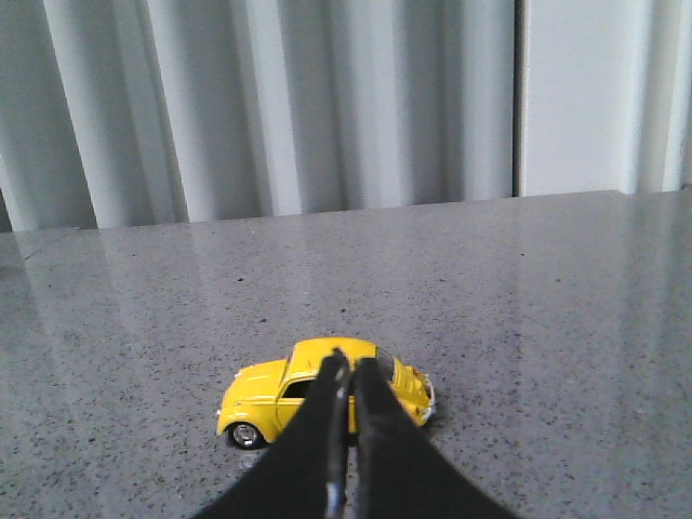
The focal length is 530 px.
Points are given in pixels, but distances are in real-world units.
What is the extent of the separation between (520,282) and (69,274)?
424 millimetres

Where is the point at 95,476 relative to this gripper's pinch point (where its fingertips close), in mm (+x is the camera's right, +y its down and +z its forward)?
(-121, 76, 136)

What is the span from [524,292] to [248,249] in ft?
0.93

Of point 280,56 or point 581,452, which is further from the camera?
point 280,56

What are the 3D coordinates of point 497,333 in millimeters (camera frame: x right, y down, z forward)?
(96, 55, 345)

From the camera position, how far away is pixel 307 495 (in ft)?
0.22

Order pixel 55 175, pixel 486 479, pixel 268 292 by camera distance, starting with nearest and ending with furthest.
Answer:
pixel 486 479
pixel 268 292
pixel 55 175

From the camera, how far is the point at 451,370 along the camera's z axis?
310 millimetres

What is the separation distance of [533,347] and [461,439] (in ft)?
0.32

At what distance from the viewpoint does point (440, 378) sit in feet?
0.99

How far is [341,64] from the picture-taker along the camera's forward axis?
634 millimetres

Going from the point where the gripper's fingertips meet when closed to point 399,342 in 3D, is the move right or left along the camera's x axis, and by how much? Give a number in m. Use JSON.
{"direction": "right", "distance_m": 0.031}

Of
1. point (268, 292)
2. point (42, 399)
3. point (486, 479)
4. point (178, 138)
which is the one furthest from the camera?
point (178, 138)

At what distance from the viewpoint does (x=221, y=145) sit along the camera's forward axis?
0.66m

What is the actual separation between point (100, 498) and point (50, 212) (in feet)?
1.86

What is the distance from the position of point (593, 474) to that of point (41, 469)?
0.26 metres

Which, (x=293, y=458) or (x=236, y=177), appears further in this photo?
(x=236, y=177)

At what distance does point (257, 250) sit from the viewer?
1.786ft

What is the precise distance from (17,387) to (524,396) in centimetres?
30.5

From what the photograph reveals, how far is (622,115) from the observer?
601mm

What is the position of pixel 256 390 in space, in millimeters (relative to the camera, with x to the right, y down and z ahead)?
(-46, 70, 260)

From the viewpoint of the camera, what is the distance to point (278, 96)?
0.62m

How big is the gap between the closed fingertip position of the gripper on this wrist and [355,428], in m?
0.11

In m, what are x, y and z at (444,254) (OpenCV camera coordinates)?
(0.087, 0.006, 0.484)

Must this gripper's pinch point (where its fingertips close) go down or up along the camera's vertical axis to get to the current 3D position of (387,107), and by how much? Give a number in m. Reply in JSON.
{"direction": "up", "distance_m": 0.197}

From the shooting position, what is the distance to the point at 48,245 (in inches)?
24.54

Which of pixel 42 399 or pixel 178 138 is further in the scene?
pixel 178 138
